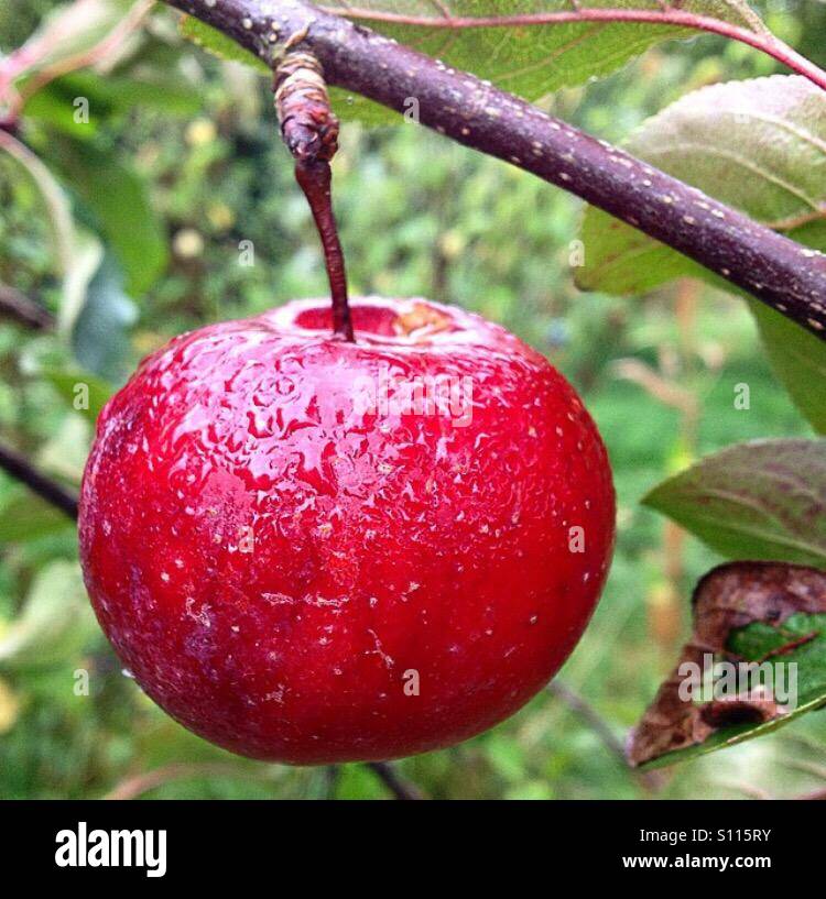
Any idea how wide the red apple is in inches? Answer in JSON. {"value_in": 2.8}
I'm curious how long the branch node is. In inches, please. Answer in JSON. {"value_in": 0.6}
For this image, determine the depth of the red apple. In inches, please. Answer in JSON. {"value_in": 7.7}
If you measured straight from the red apple seen at [345, 527] to the branch node seen at [305, 109] with a ruler, what would you get in inches? Answer in JSON. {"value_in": 2.1}
